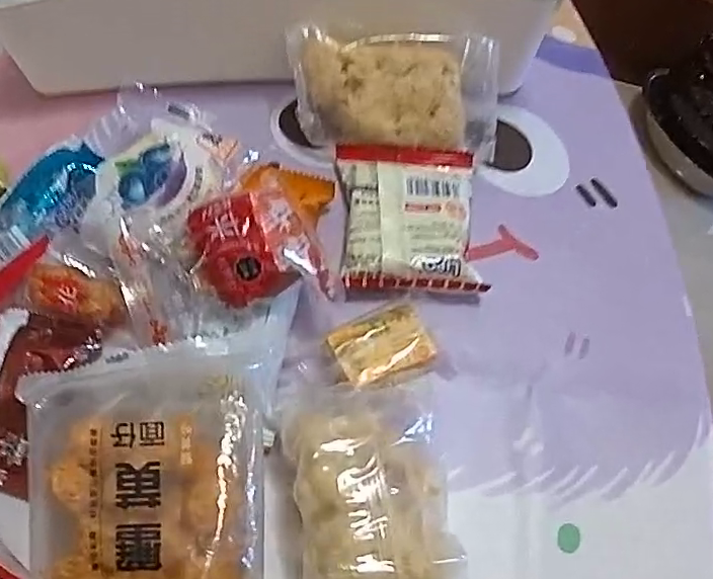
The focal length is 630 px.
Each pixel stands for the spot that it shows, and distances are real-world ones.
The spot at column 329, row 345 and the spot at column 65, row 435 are 11.2 cm apart.
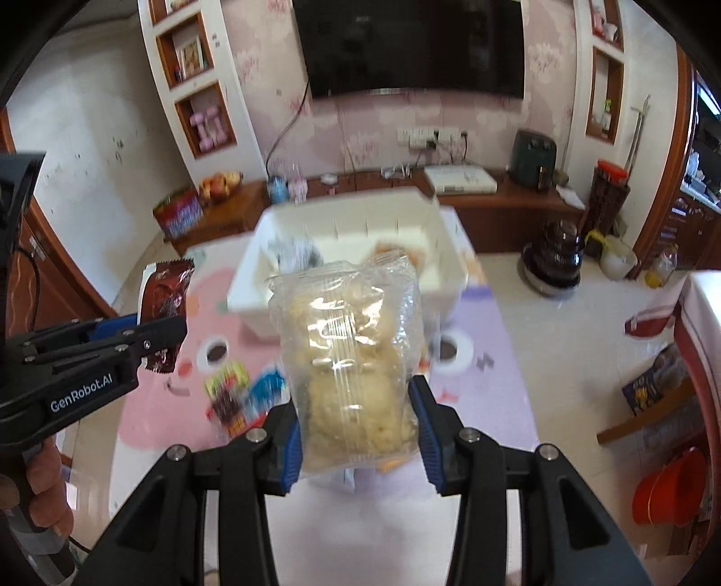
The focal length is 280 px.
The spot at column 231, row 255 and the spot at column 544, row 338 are 121.9 cm apart.
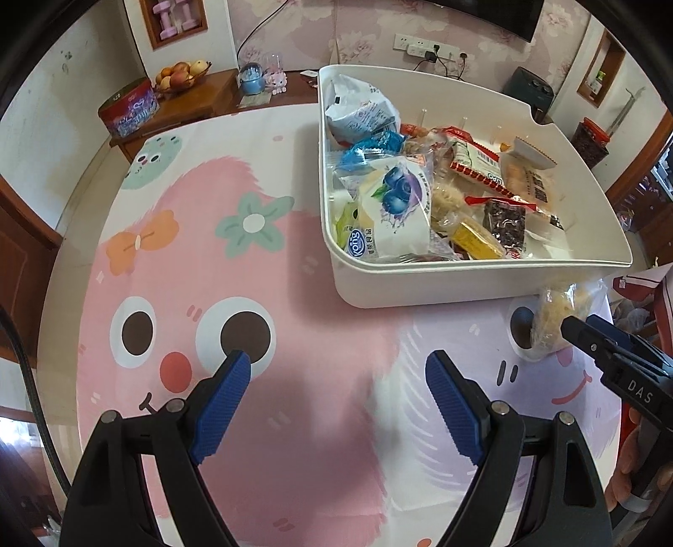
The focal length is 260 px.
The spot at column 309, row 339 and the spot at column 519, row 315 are 18.6 cm apart.
